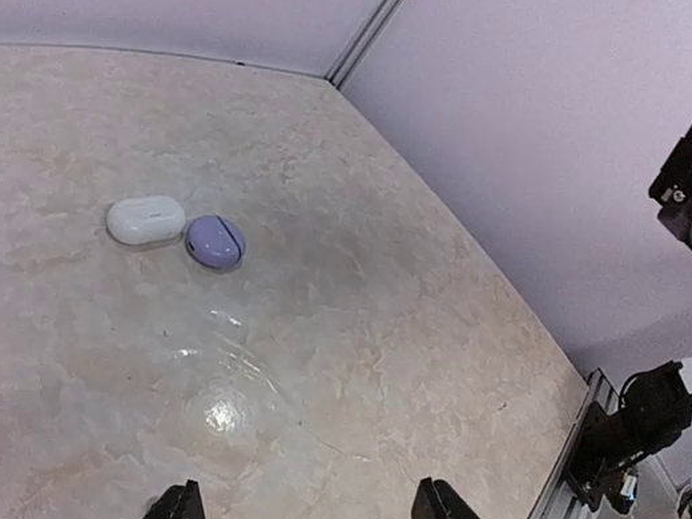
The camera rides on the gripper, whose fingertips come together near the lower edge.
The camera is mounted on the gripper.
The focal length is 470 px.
the closed white case near 145,218 left or right of hand: left
the closed lavender case near 214,238 forward distance from tips along the approach axis (millimeters): 282
the closed white case near 145,218 offset from the fingertips along pointing direction (millimeters): 264
